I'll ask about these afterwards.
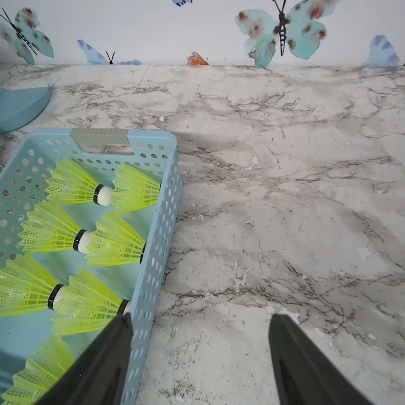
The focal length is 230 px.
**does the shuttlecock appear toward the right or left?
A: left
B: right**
A

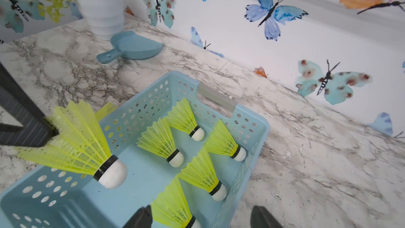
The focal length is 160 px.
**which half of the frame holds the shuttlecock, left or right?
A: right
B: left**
B

